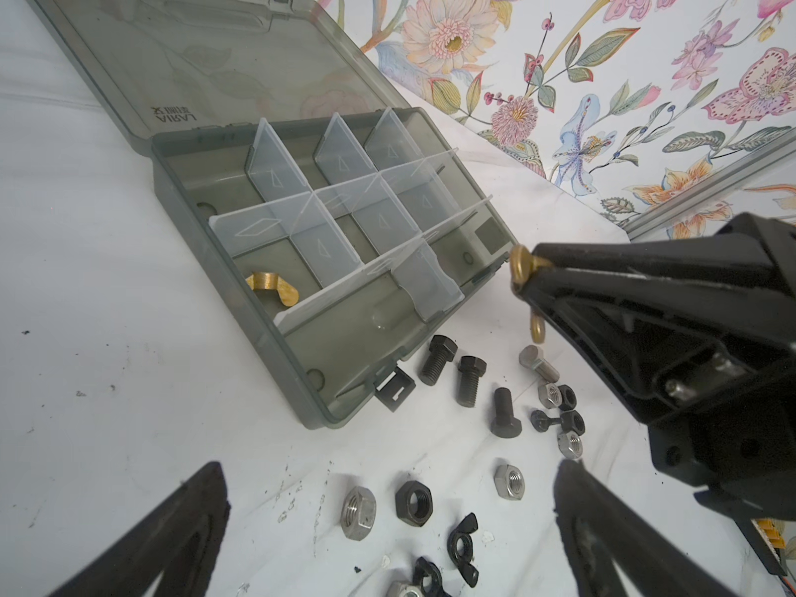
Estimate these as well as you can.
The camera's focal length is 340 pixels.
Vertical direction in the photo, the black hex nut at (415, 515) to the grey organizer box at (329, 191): up.
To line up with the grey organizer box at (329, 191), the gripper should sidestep left.
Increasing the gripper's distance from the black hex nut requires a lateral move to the left.
